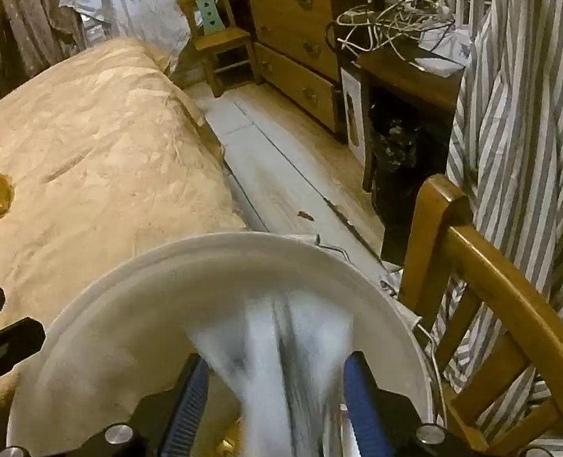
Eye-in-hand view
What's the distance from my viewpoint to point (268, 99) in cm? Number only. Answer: 170.4
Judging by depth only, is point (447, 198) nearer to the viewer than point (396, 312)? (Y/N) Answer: N
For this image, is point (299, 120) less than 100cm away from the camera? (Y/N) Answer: N
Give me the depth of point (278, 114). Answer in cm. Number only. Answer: 157.0
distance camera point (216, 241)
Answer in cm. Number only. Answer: 25.3
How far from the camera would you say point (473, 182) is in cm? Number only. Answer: 58.6
